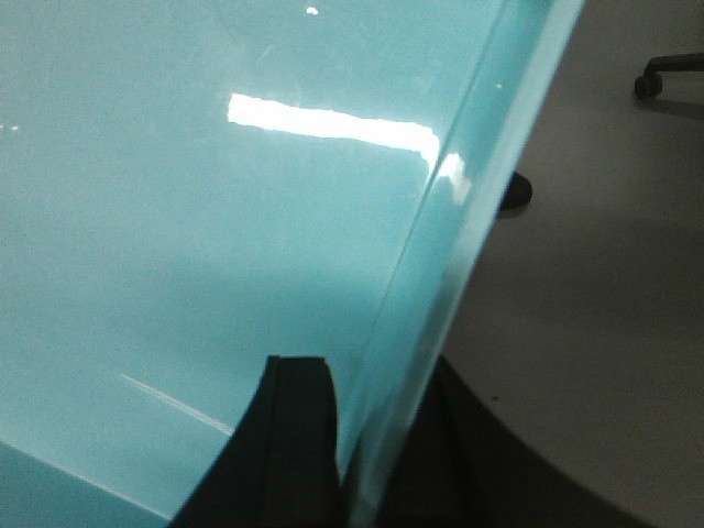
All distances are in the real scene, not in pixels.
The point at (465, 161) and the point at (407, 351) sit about 6.3 centimetres from each other.
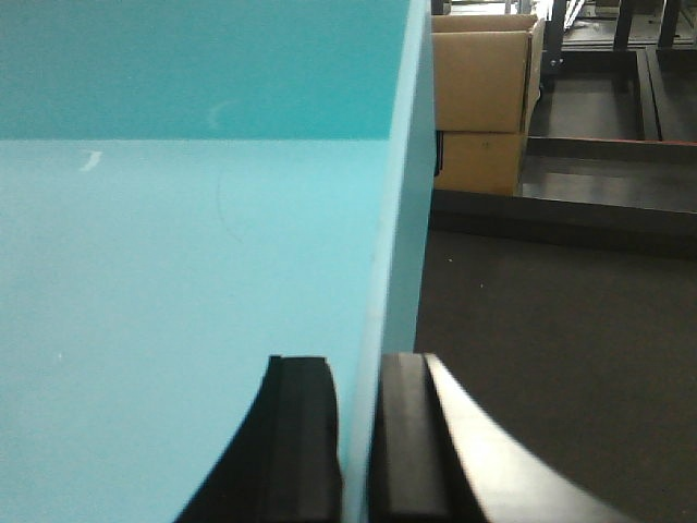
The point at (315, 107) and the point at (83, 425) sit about 16.7 centimetres from each other.
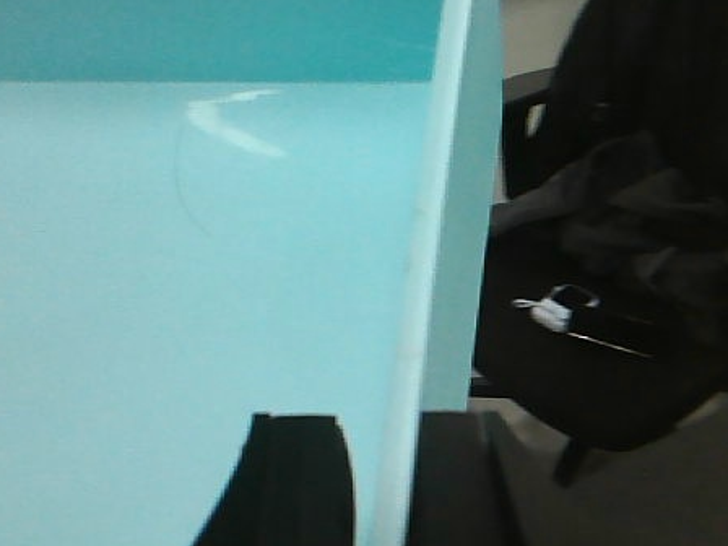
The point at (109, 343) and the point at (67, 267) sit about 2.6 centimetres from each other.
